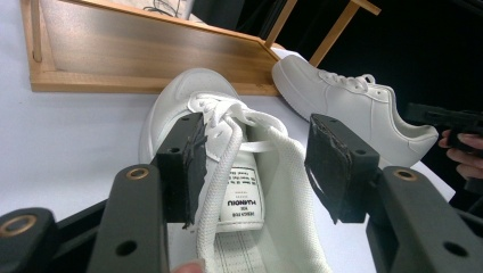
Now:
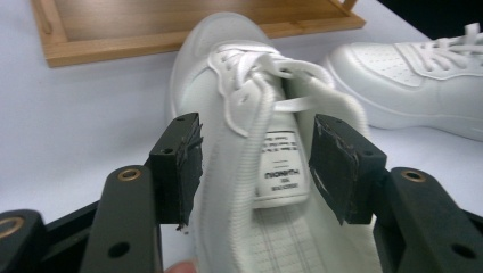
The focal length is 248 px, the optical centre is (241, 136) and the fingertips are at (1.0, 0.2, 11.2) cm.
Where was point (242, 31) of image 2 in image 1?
[216, 85]
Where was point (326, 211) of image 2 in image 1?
[277, 239]
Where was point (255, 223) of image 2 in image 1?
[215, 248]
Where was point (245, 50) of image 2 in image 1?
[219, 100]
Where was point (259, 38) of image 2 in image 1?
[230, 92]
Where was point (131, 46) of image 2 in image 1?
[115, 83]
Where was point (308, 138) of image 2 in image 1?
[265, 176]
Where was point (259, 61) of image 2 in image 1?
[231, 109]
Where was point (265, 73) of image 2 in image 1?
[235, 119]
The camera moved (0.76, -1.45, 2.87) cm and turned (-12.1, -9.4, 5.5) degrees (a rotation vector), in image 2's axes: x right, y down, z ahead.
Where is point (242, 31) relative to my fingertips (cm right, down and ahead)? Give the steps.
In image 1: (216, 85)
Lens distortion: small
With the camera's turn undone = (216, 85) rotated by (12.1, 9.4, -5.5) degrees = (249, 28)
Parallax in x = 249 - 242 = 7 px, too small to triangulate
Estimated depth ~ 21.5 cm
Right of the camera = (x - centre x) * depth / focal length = (242 - 241) * 21.5 / 248 = 0.1 cm
Down from the camera = (y - centre y) * depth / focal length = (31 - 136) * 21.5 / 248 = -9.1 cm
Offset = (right, down, depth) - fingertips = (0.1, -9.1, 21.5) - (1.0, 0.2, 11.2) = (-0.9, -9.3, 10.3) cm
Between the fingers? no
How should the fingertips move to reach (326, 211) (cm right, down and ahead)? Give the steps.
In image 1: (277, 239)
Lens distortion: small
With the camera's turn undone = (277, 239) rotated by (12.1, 9.4, -5.5) degrees = (324, 179)
Parallax in y = 179 - 211 = -32 px
Pixels from centre = 179 - 136 = 43 px
Depth = (focal length * move down - pixels from centre * move ahead) / parallax = (248 * (-1.45) - 43 * 2.87) / (-32) = (-359.6 - 123.41) / (-32) = -483.01 / (-32) = 15.1 cm
Right of the camera = (x - centre x) * depth / focal length = (326 - 241) * 15.1 / 248 = 5.2 cm
Down from the camera = (y - centre y) * depth / focal length = (211 - 136) * 15.1 / 248 = 4.6 cm
Offset = (right, down, depth) - fingertips = (5.2, 4.6, 15.1) - (1.0, 0.2, 11.2) = (4.2, 4.4, 3.9) cm
Between the fingers? no
